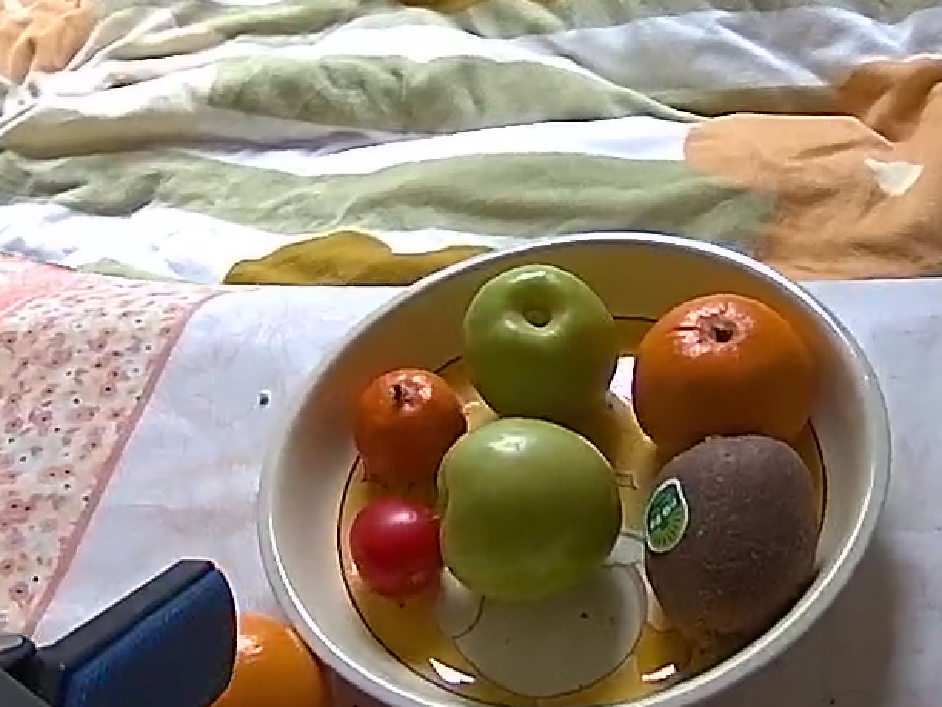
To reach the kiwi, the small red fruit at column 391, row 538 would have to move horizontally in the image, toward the right.
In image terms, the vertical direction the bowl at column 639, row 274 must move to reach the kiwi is down.
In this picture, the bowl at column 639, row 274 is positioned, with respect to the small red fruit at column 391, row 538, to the right.
